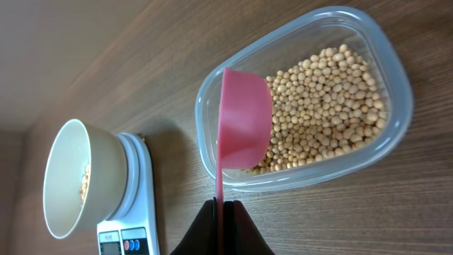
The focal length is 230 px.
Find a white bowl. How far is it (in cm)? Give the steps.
Location: (83, 215)
Edge pixels: (73, 231), (96, 128)
Apparent size = sqrt((96 - 73)**2 + (231 - 128)**2) = 106 px
True size ~ 13.5 cm
Depth = focal length * true size / apparent size = 230 * 13.5 / 106 = 29.3 cm
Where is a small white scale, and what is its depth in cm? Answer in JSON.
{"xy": [128, 229], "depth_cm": 34.9}
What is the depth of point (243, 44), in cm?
29.8
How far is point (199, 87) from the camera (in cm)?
33.7
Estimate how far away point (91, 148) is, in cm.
29.1
